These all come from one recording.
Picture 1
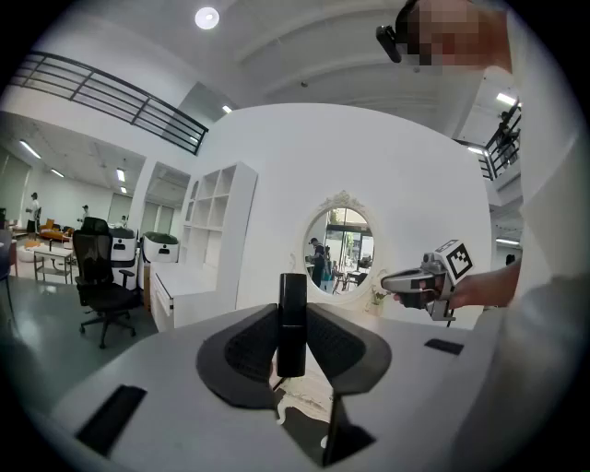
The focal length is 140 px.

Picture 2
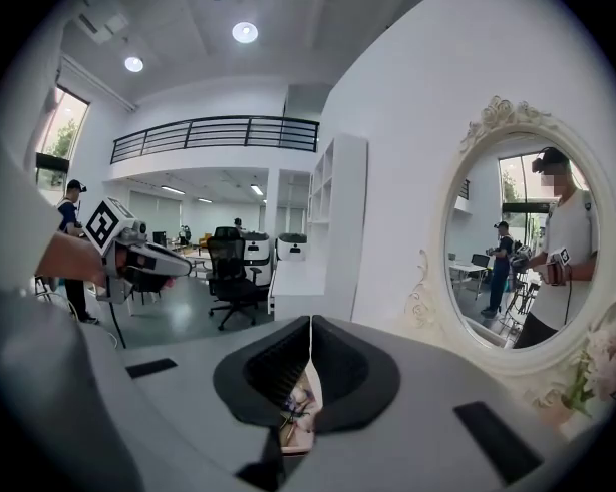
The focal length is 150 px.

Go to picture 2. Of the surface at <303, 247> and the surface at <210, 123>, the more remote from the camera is the surface at <210, 123>.
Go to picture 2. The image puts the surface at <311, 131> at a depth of 3185mm.
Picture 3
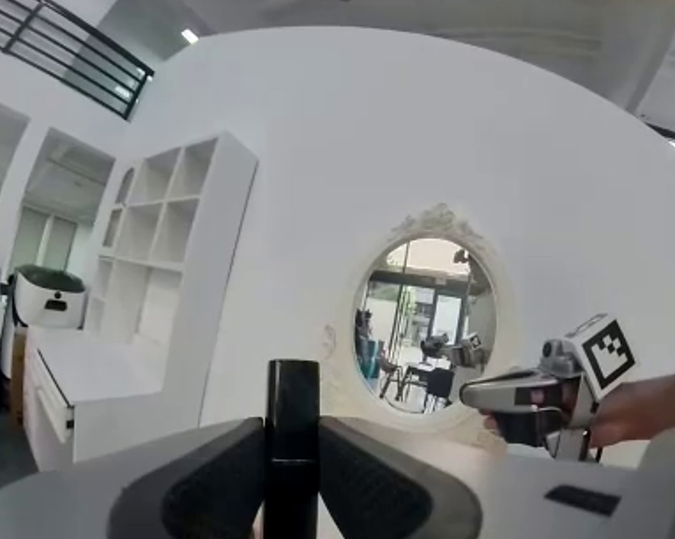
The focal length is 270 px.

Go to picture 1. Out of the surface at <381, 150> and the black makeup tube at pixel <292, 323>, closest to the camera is the black makeup tube at pixel <292, 323>.
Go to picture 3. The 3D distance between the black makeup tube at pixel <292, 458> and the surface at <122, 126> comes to 3670mm.
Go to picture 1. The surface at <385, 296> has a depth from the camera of 657mm.
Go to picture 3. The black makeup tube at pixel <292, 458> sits 93mm from the camera.
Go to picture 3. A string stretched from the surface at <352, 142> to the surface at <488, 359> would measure 961mm.
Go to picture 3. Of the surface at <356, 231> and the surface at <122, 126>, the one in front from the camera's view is the surface at <356, 231>.
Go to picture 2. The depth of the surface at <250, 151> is 2923mm.
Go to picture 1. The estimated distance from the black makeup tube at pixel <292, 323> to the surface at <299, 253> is 867mm.
